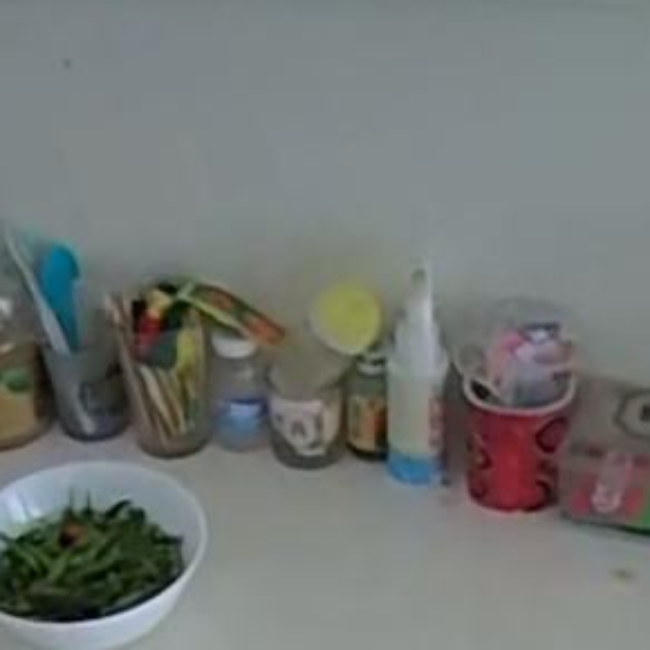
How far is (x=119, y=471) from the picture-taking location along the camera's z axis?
89.2 centimetres

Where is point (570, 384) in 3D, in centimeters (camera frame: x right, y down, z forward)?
(15.4, 3.8, 89.6)

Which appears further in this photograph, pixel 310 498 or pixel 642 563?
pixel 310 498

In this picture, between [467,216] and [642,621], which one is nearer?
[642,621]

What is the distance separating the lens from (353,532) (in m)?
0.927

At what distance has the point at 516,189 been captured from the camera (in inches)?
44.57

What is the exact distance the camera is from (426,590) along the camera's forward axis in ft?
2.823

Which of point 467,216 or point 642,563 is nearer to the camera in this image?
point 642,563

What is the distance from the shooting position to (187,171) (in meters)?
1.117

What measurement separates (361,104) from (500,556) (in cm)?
38.1

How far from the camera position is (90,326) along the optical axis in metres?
0.967

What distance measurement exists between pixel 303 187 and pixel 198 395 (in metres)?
0.236

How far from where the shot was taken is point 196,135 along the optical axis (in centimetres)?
108.4

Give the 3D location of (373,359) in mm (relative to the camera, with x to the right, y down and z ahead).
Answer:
(32, 23, 937)

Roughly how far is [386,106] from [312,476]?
0.296m

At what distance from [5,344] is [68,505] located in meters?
0.139

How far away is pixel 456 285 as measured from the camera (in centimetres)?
119.0

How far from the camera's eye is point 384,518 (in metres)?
0.934

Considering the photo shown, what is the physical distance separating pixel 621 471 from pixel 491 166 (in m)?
0.330

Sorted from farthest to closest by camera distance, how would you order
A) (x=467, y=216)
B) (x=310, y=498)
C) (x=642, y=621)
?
(x=467, y=216) → (x=310, y=498) → (x=642, y=621)

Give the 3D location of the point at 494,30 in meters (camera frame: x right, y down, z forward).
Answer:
(0.120, -0.209, 1.047)

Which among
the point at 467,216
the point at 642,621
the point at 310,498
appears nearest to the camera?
the point at 642,621

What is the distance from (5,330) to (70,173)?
0.179 metres
